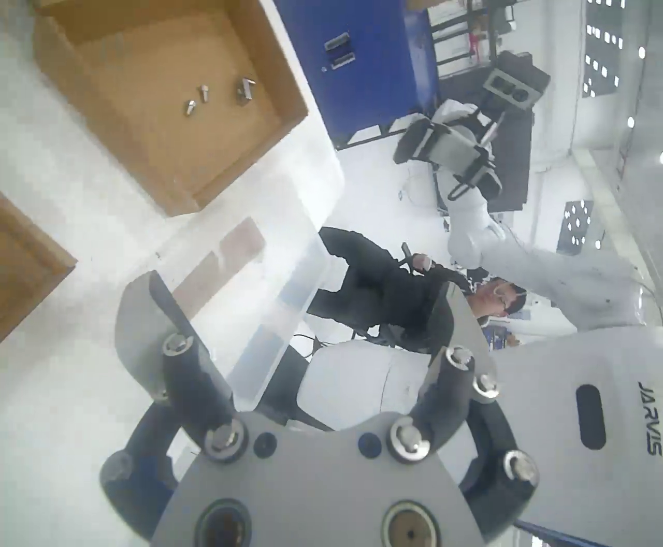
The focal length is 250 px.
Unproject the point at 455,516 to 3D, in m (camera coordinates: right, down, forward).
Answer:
(0.028, 0.050, 0.047)

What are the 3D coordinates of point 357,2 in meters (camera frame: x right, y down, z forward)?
(0.134, -1.003, 0.845)

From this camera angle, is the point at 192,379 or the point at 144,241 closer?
the point at 192,379

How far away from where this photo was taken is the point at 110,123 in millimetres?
239

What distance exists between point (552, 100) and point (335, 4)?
636.9cm

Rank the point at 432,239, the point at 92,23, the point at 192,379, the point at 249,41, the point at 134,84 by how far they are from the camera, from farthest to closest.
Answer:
the point at 432,239
the point at 249,41
the point at 134,84
the point at 92,23
the point at 192,379

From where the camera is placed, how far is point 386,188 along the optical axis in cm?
304.5

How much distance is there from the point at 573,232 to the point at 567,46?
11.760 feet

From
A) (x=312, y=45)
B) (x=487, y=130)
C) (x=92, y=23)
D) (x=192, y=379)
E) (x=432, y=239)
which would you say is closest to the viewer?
(x=192, y=379)

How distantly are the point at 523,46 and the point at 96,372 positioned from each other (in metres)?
7.116

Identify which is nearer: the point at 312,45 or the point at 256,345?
the point at 256,345

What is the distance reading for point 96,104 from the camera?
0.741 ft

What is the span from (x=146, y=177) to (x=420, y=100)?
1133 mm

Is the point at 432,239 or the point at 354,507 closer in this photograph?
the point at 354,507

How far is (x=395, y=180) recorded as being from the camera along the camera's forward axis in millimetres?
3328

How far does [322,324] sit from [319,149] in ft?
4.401

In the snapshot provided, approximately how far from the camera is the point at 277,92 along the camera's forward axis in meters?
0.454

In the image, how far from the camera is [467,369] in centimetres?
7.7

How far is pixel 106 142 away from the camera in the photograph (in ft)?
0.867

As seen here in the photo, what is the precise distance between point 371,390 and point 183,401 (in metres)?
0.399

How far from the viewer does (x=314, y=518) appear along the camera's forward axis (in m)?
0.047

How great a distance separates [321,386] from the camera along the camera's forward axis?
0.466 m

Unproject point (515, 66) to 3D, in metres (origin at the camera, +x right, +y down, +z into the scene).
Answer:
(0.232, -0.247, 0.269)
